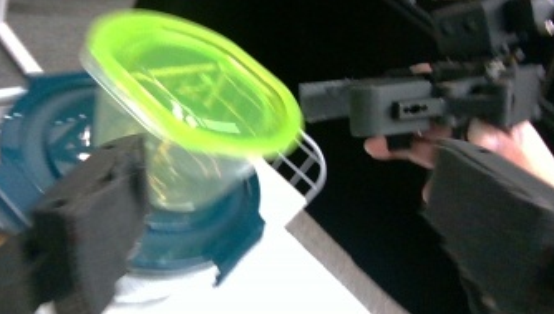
What is the distance between the camera and point 17,0?
Answer: 1.681 metres
Along the viewing direction, how far away is point 34,122?
Answer: 0.174 metres
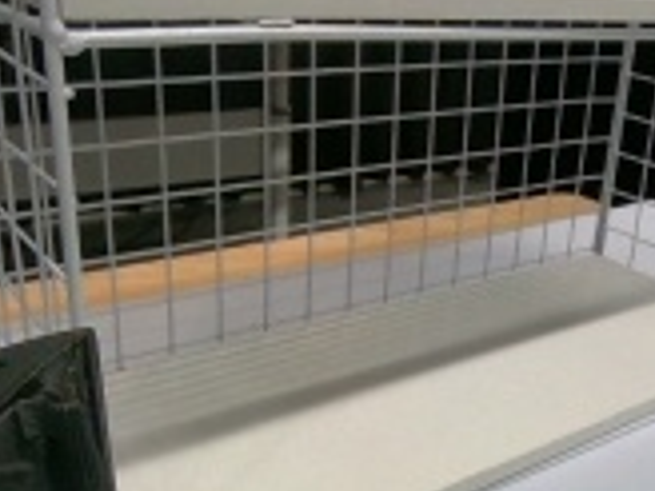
What is the distance between the camera and point 565,225?
Answer: 0.664 metres
Along the viewing direction, how far away is point 621,369?
Answer: 0.432 metres
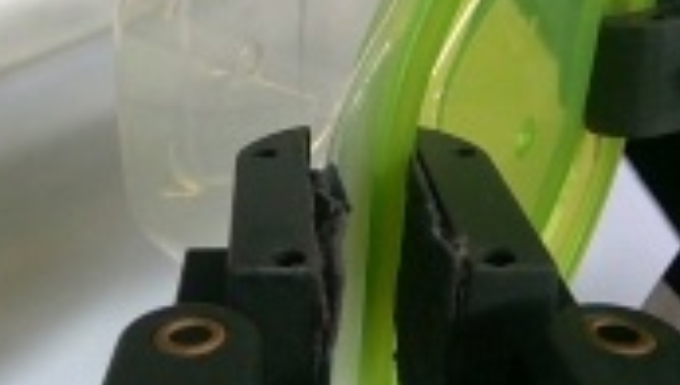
What is the distance between the camera and point 37,257?
Answer: 0.283 metres
Along the viewing direction, how far away is point 587,347?
Answer: 0.072 metres
